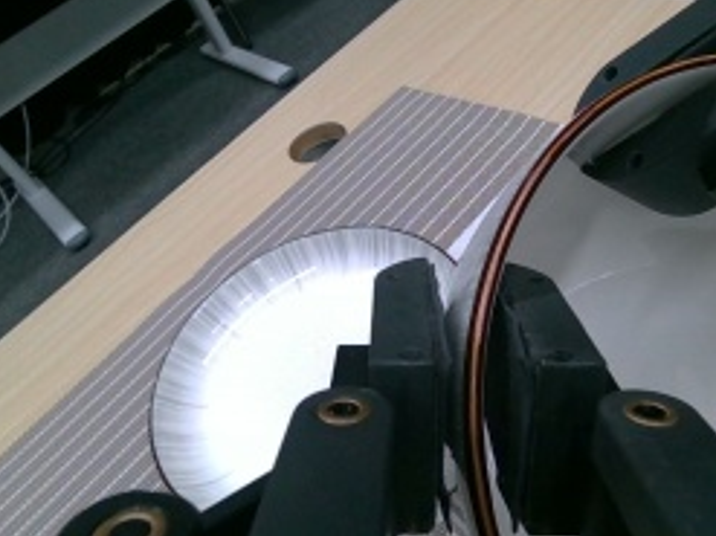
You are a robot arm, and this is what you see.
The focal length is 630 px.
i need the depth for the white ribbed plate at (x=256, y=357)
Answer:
36.9 cm.
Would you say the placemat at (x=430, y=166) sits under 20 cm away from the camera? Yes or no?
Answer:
No.
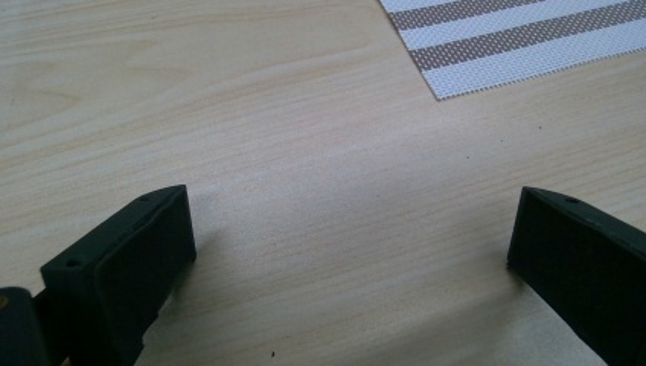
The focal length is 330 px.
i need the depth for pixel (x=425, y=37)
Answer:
13.7 cm.
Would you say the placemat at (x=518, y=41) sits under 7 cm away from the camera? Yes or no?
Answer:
No.
